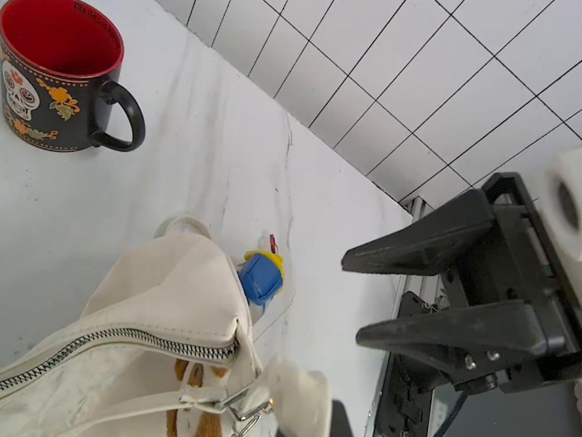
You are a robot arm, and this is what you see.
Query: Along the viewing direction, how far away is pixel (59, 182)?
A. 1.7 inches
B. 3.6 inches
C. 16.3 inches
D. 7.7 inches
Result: C.
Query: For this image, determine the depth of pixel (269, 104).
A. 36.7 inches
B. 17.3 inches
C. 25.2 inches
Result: C.
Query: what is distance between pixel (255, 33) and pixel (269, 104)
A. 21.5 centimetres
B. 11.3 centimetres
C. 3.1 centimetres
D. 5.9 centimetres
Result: B.
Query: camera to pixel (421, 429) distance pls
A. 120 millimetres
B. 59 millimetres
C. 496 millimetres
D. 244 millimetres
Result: C.
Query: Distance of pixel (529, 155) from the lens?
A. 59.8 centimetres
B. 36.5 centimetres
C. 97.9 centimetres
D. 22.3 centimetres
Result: A.
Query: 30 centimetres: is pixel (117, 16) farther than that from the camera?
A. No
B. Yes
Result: B.
